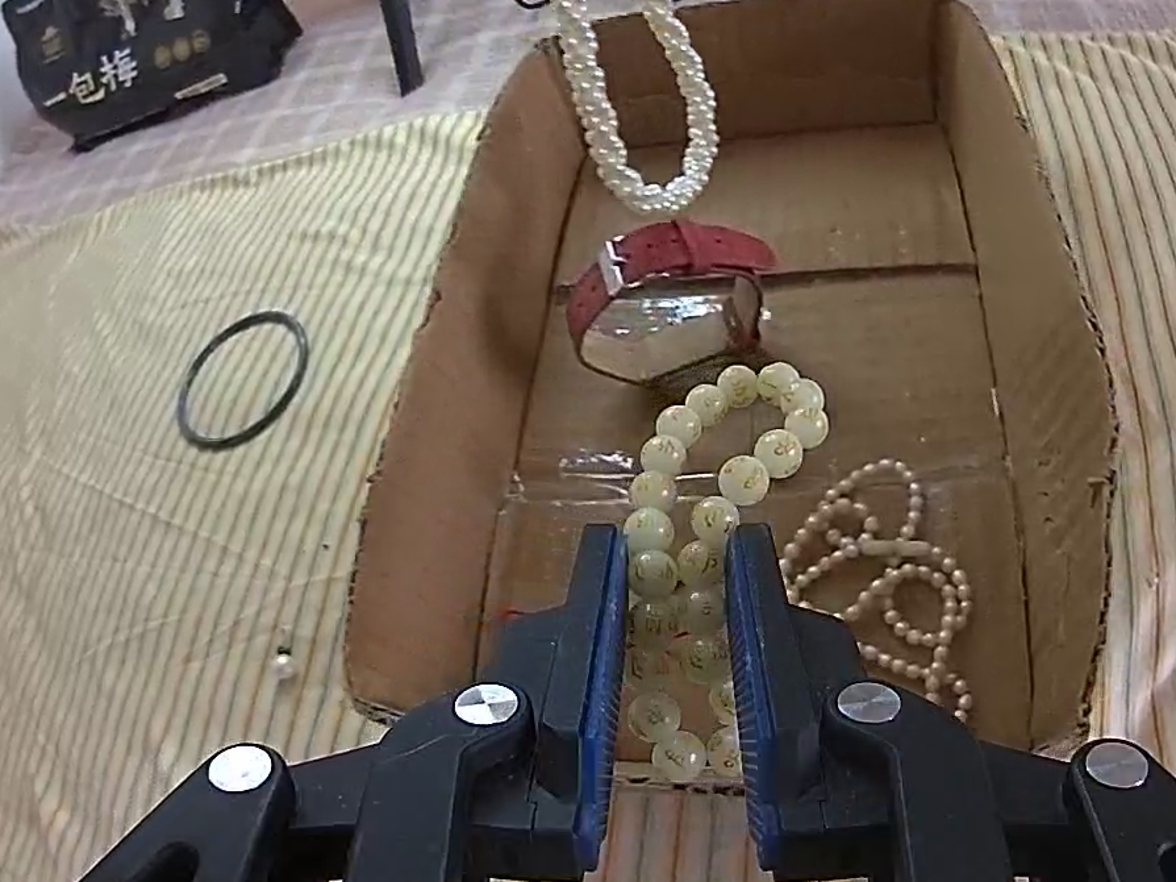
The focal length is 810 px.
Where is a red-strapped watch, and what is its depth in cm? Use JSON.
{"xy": [674, 299], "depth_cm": 23.3}
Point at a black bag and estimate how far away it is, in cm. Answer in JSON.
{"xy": [154, 25], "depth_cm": 45.6}
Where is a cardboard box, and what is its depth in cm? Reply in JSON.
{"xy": [878, 150], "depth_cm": 30.6}
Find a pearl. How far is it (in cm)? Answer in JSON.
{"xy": [651, 519], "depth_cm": 12.7}
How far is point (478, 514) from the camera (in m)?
0.231
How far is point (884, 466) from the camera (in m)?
0.223
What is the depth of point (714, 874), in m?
0.173
